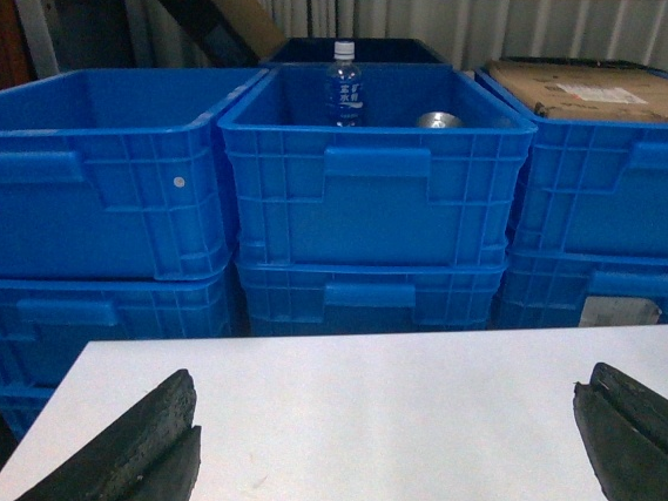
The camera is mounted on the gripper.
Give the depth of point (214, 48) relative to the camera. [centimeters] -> approximately 121.3 centimeters
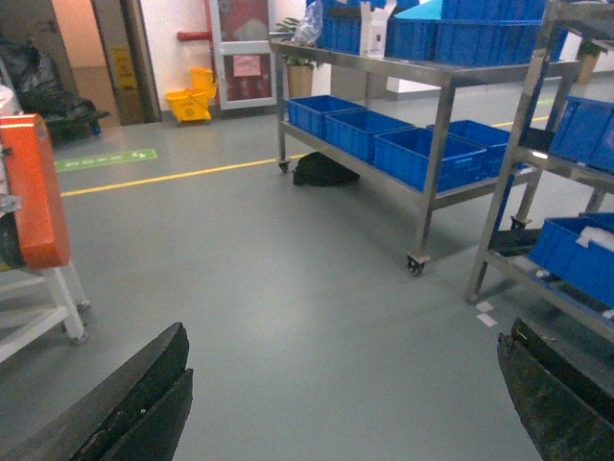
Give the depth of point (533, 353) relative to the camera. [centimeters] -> approximately 8.9 centimeters
